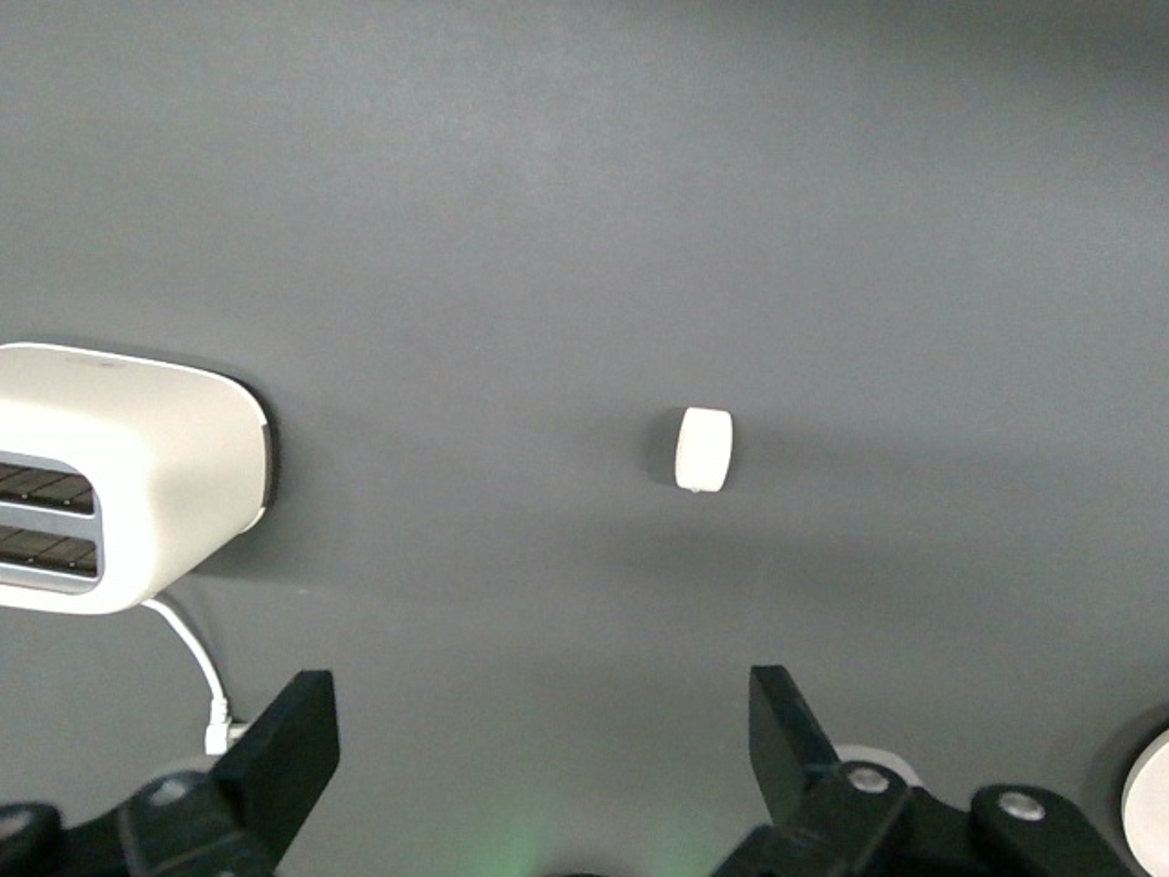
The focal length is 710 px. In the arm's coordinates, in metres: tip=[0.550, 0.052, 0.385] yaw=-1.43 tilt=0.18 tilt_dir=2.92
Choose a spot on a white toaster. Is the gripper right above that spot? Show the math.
White toaster: pixel (128, 477)
Going straight down, the gripper lands at: (608, 399)
Error right in the image ≈ -0.272 m
Error up in the image ≈ -0.013 m
Image right, in the arm's axes = (cos(yaw), sin(yaw)) = (cos(-1.43), sin(-1.43)) = (0.140, -0.990)
Image up, in the arm's axes = (-sin(yaw), cos(yaw)) = (0.990, 0.140)
Move = error right × image right + error up × image up = -0.272 × (0.140, -0.990) + (-0.013) × (0.990, 0.140) = (-0.051, 0.267) m
Target = tip + move = (0.550, 0.052) + (-0.051, 0.267) = (0.499, 0.319) m
Distance to move = √((-0.051)² + 0.267²) = 0.272 m
Lined up (within 0.02 m)? 0.272 ≥ 0.02, so no
